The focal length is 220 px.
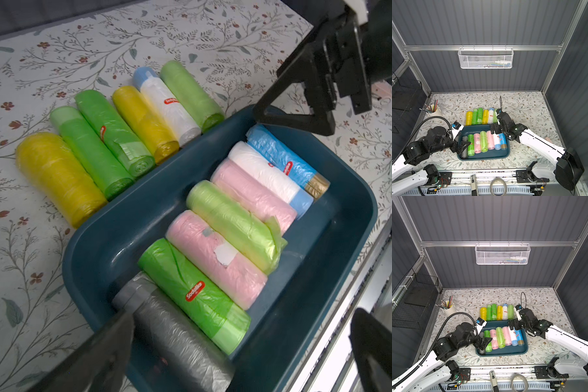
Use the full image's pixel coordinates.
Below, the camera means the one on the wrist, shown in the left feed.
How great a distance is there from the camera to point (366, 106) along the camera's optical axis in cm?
15.2

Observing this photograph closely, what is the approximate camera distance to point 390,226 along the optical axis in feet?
1.08

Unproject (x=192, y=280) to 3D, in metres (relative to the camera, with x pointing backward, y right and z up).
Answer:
(-0.256, -0.002, -0.089)

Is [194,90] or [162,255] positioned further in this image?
[194,90]

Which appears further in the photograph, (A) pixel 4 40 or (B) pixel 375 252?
(A) pixel 4 40

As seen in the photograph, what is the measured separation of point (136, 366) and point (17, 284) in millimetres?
185

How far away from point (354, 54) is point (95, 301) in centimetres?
30.3

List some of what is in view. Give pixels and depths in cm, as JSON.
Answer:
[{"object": "blue roll", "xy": [283, 159], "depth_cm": 32.8}, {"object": "dark teal storage box", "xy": [365, 203], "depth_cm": 28.0}, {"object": "grey roll", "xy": [170, 332], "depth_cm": 23.9}]

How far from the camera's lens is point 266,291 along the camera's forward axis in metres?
0.29

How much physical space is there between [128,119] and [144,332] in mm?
275

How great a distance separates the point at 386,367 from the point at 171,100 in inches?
15.16

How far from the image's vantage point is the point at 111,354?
0.286 ft

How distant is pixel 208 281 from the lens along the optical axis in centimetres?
25.7

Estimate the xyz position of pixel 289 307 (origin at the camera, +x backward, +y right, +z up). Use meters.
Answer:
(-0.267, 0.123, -0.136)

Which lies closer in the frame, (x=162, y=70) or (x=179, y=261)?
(x=179, y=261)

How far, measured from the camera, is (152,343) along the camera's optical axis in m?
0.24

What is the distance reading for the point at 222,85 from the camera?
1.486ft

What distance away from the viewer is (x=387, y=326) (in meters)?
0.26
